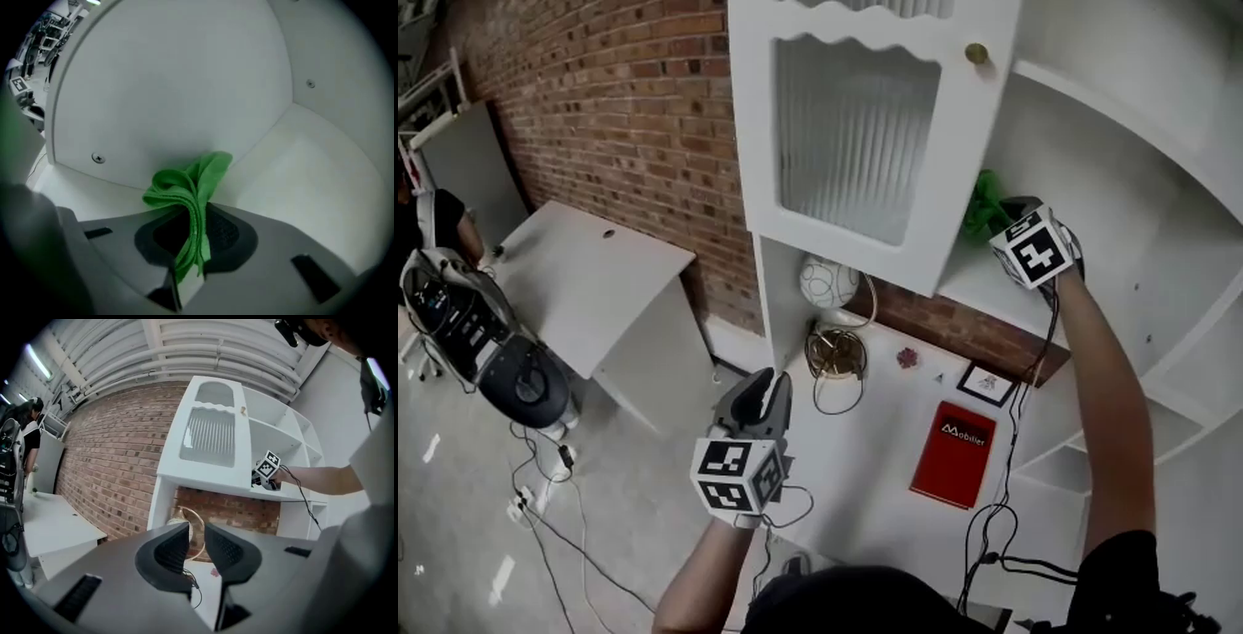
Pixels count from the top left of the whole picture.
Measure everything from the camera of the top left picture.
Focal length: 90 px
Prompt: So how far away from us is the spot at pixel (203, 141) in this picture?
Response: about 4.4 inches

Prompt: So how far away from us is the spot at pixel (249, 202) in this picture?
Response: about 5.3 inches

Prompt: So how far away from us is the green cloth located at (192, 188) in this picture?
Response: about 4.0 inches

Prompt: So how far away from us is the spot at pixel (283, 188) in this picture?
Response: about 4.2 inches

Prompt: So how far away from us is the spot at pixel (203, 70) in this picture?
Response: about 2.4 inches

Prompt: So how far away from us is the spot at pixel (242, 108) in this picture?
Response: about 4.0 inches

